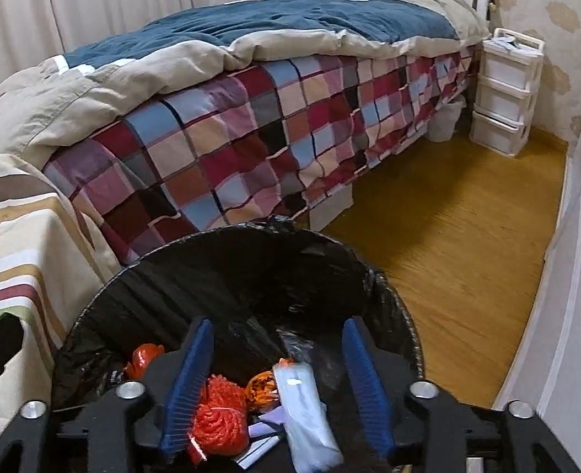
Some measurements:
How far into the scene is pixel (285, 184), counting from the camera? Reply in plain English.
It's roughly 69.0 cm from the lens.

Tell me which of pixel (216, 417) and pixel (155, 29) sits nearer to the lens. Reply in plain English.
Closer: pixel (216, 417)

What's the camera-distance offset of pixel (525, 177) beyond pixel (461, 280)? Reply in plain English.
by 33.0 cm

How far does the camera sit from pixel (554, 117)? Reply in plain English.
About 133.6 cm from the camera.

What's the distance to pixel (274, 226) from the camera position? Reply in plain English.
Pixel (274, 226) sits about 30.2 cm away.

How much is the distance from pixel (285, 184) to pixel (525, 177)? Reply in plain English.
Roughly 121.8 cm in a straight line.

